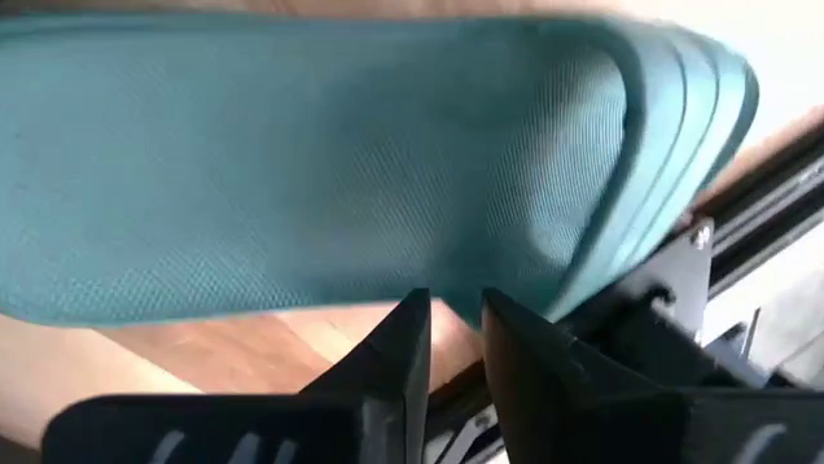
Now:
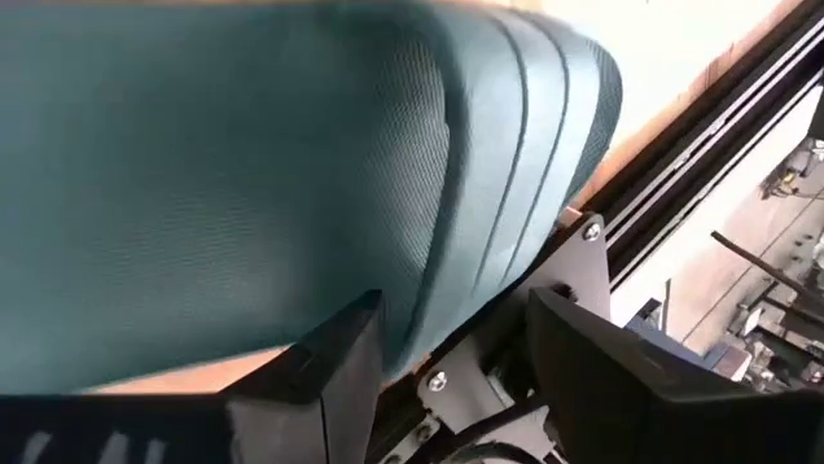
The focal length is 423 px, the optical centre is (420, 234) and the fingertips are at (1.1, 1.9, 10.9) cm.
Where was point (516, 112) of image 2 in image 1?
[675, 121]
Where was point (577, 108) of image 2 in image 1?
[721, 118]
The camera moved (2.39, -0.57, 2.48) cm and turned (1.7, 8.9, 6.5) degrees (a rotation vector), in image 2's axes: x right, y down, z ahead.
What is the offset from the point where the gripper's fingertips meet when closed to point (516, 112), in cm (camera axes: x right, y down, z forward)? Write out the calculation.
Same point in image 1: (675, 121)
Lens distortion: small
Corrected for the turn = (675, 121) rotated by (-1.7, -8.9, -6.5) degrees = (579, 120)
Shift in x = 579 − 516 = 63 px
Pixels from centre = 579 − 420 = 159 px
Depth = (focal length × move right − pixels from centre × move ahead) / shift = (423 × 2.39 − 159 × 2.48) / 63 = (1010.97 − 394.32) / 63 = 616.65 / 63 = 9.8 cm
Right of the camera = (x − centre x) × depth / focal length = (516 − 420) × 9.8 / 423 = 2.2 cm
Down from the camera = (y − centre y) × depth / focal length = (112 − 234) × 9.8 / 423 = -2.8 cm
From the fingertips = (right, down, depth) − fingertips = (2.2, -2.8, 9.8) − (1.1, 1.9, 10.9) = (1.1, -4.7, -1.1) cm
Between the fingers? no
